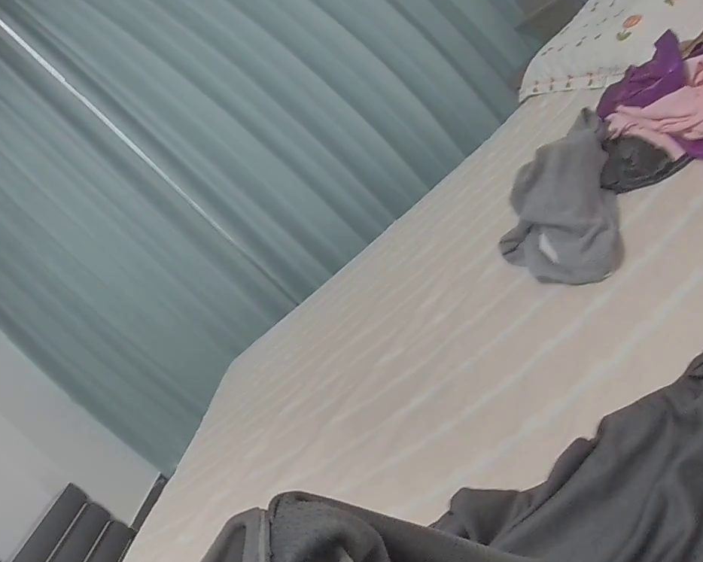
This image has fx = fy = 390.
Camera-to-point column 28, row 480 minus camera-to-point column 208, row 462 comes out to 2.7 ft.
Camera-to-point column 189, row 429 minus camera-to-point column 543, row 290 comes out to 5.4 ft.
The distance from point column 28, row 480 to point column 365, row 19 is 10.1 ft.
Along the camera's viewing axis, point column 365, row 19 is 4.7 ft out.
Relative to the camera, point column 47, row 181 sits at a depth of 5.3 ft.
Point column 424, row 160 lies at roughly 5.4 ft from the camera.
